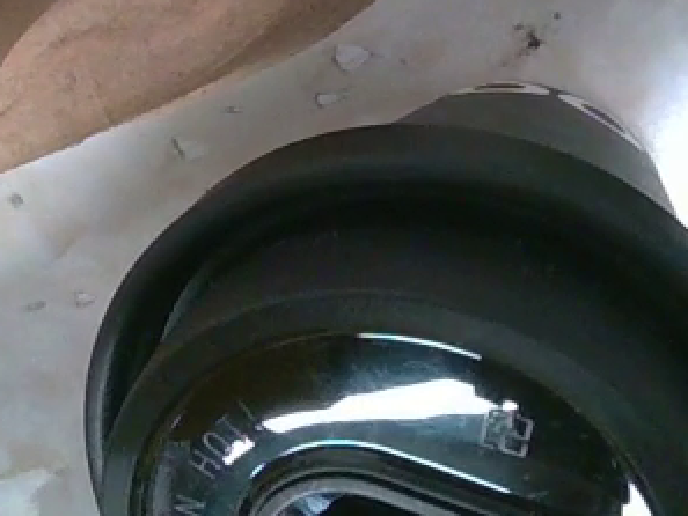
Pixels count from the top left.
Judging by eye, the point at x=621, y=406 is 8.4 centimetres from the camera.
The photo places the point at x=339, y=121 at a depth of 21.2 centimetres.
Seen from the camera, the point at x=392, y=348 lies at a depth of 8.8 centimetres.
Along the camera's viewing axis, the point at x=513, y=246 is 9.5 centimetres out.
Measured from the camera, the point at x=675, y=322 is 9.6 centimetres away.
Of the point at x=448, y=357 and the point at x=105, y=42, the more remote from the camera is the point at x=105, y=42.
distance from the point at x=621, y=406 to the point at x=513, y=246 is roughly 2.0 centimetres
